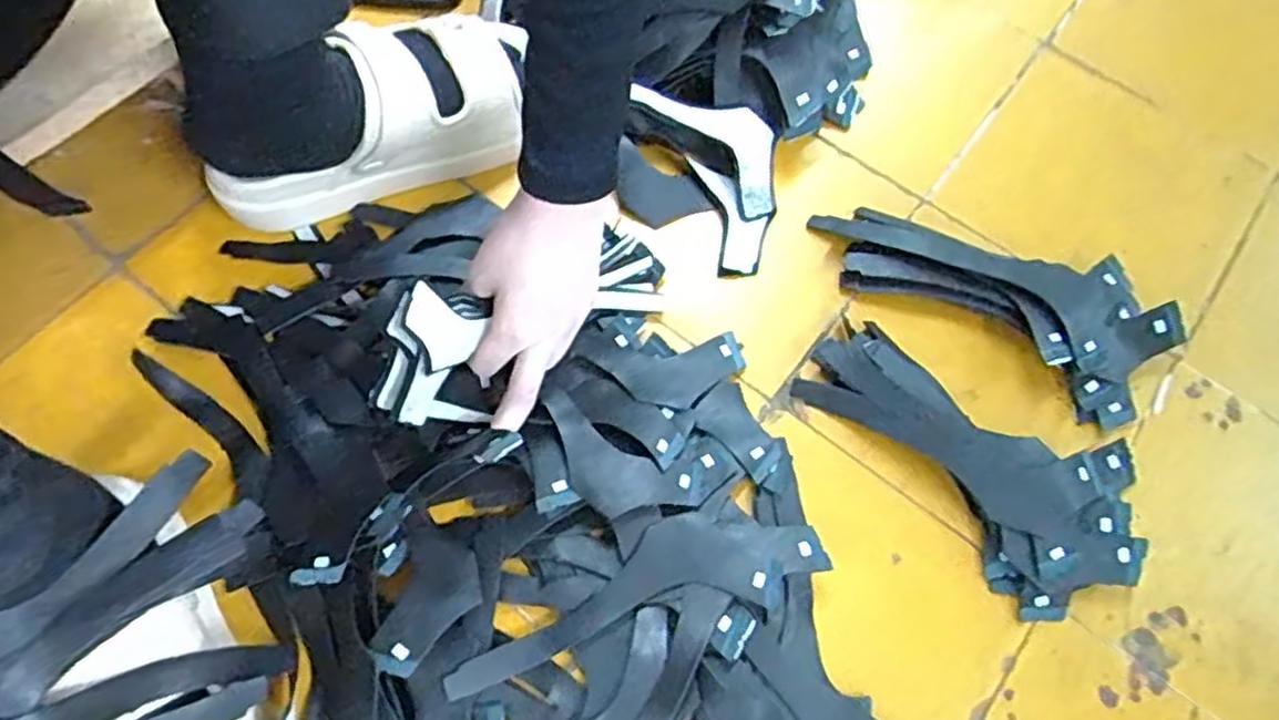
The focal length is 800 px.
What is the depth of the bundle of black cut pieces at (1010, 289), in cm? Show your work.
Edges: (808, 226), (1135, 412)
Physical span ≈ 25.9 cm
Span in the image = √((1135 − 808)² + (412 − 226)²) = 376 px
Depth = focal length × physical span / span in the image = 800 × 25.9 / 376 = 55.1 cm
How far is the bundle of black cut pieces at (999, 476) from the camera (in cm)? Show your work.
Edges: (865, 324), (1132, 586)
Physical span ≈ 23.6 cm
Span in the image = √((1132 − 865)² + (586 − 324)²) = 374 px
Depth = focal length × physical span / span in the image = 800 × 23.6 / 374 = 50.5 cm
